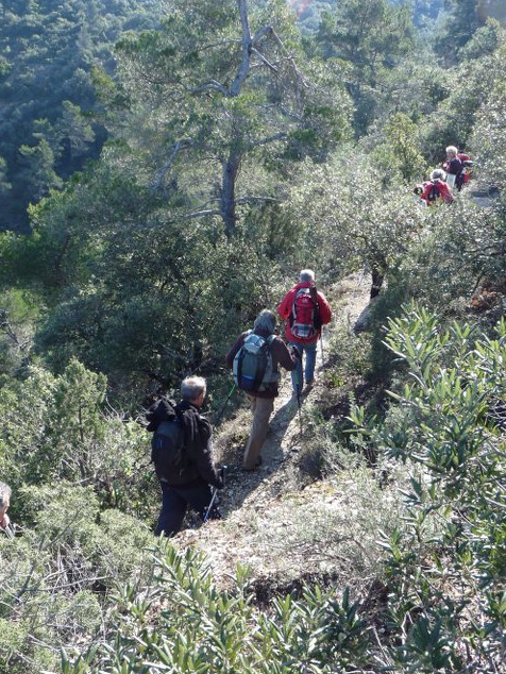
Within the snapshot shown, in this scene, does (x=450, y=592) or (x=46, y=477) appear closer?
(x=450, y=592)

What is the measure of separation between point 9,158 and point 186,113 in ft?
124

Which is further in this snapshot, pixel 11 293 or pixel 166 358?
pixel 11 293

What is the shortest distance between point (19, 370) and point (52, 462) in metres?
11.2

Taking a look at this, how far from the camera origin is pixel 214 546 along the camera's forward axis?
4358 millimetres

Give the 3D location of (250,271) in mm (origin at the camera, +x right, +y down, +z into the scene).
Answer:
(-40, -1011, 9432)

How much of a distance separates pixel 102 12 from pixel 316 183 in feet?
212

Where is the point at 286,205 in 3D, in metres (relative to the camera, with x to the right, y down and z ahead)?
(0.55, -2.17, 10.07)

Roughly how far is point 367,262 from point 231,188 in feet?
15.2

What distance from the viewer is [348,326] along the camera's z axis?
775 centimetres

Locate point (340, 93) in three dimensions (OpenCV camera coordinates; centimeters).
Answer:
(163, -453, 1123)

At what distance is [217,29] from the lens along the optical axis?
1177 centimetres

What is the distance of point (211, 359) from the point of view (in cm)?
883

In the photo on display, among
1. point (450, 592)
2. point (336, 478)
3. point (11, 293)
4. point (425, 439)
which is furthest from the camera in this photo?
point (11, 293)

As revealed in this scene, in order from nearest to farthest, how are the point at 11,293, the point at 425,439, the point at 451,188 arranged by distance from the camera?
1. the point at 425,439
2. the point at 451,188
3. the point at 11,293

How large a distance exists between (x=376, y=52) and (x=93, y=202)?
2528 centimetres

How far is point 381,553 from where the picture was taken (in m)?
3.07

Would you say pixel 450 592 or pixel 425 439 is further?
pixel 450 592

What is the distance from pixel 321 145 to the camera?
10434mm

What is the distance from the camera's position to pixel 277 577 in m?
3.66

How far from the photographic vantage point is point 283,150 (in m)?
10.7

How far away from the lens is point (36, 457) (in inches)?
196

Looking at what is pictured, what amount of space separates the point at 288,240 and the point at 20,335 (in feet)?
35.3
